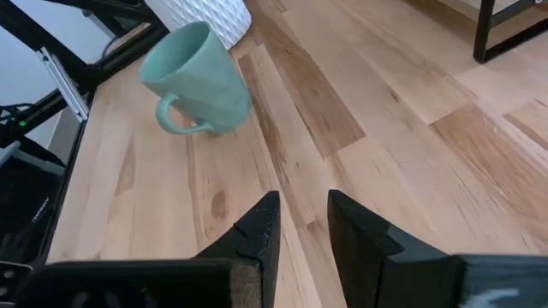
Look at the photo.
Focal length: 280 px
Grasp planning: width of the green mug? A rough figure will do. roughly 8cm
